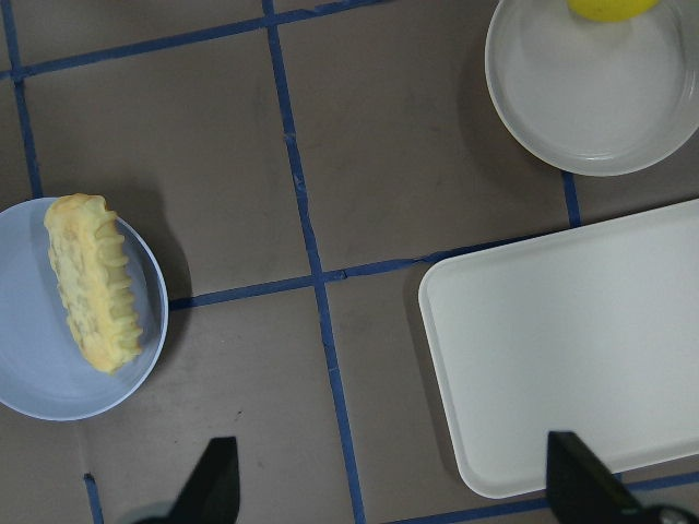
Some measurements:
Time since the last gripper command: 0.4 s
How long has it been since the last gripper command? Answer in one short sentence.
It has been 0.4 s since the last gripper command.

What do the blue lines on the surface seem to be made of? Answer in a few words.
Strips of blue tape

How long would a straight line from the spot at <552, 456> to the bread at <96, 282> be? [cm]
I'd say 37.9 centimeters.

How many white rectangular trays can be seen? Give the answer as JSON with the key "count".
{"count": 1}

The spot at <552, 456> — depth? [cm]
The camera is 14.1 centimeters from the spot at <552, 456>.

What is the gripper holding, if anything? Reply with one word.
Nothing

